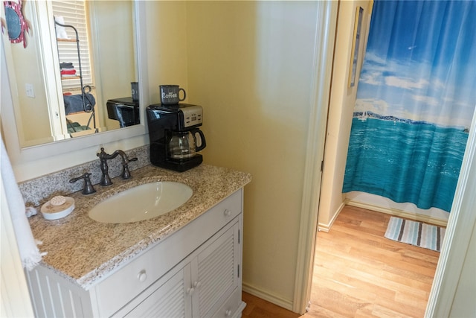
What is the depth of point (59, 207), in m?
1.133
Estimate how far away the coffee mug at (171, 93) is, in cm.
160.2
